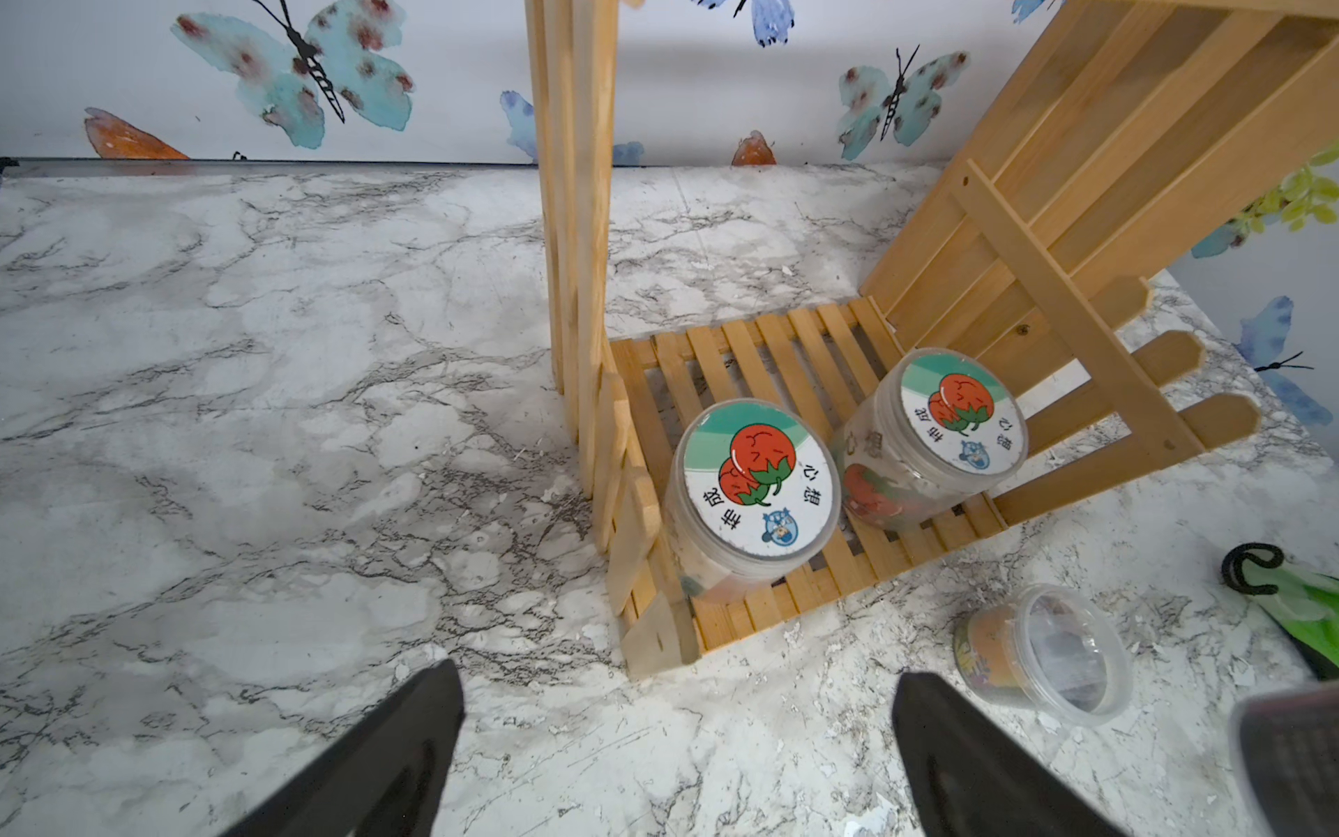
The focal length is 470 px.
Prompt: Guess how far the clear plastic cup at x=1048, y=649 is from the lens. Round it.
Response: Approx. 27 cm.

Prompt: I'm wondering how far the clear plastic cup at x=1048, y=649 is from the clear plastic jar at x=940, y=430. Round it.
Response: Approx. 13 cm.

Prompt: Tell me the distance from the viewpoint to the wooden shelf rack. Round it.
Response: Approx. 24 cm.

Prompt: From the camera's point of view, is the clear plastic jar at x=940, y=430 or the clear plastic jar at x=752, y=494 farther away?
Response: The clear plastic jar at x=940, y=430.

